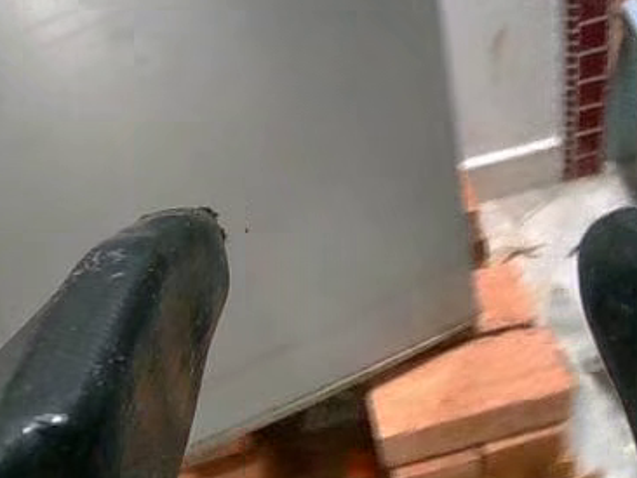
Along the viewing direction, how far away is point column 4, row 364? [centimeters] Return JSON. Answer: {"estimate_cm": 6.7}
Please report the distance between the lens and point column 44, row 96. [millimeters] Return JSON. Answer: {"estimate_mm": 468}
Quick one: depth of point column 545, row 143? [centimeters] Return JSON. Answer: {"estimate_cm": 115.4}
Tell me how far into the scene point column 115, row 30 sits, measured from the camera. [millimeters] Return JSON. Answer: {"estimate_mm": 452}
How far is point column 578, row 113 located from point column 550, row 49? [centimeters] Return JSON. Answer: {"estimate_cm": 12.5}
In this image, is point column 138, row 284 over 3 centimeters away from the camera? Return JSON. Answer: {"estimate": true}
